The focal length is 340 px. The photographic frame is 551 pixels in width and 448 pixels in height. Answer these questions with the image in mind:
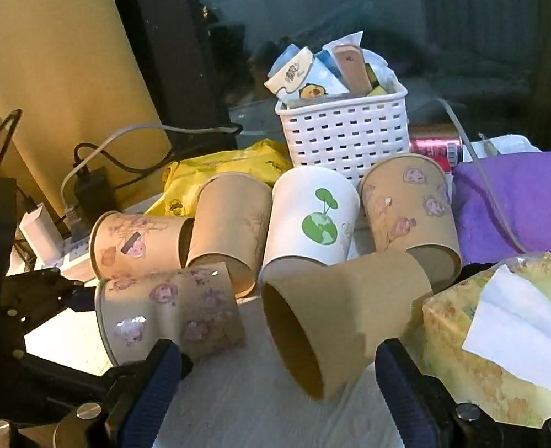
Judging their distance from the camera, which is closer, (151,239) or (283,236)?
(283,236)

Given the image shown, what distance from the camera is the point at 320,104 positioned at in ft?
0.795

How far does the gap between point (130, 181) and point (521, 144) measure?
0.483 m

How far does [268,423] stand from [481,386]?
117mm

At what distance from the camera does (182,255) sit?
26.3 cm

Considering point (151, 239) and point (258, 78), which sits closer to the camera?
point (151, 239)

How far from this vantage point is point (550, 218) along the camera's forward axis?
0.199 metres

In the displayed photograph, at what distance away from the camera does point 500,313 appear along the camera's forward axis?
4.21 inches

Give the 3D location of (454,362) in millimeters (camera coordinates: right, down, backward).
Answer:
(83, 62, -132)

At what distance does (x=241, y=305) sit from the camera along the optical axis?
0.253 meters

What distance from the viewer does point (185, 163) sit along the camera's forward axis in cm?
33.4

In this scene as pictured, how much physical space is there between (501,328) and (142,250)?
0.823 feet

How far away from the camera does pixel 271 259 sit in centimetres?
22.1

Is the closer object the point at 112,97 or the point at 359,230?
the point at 359,230

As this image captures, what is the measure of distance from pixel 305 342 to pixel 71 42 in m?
0.336

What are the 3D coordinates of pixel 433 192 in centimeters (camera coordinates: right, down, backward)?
(10.8, -2.3, -21.6)

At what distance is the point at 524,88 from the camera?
514 millimetres
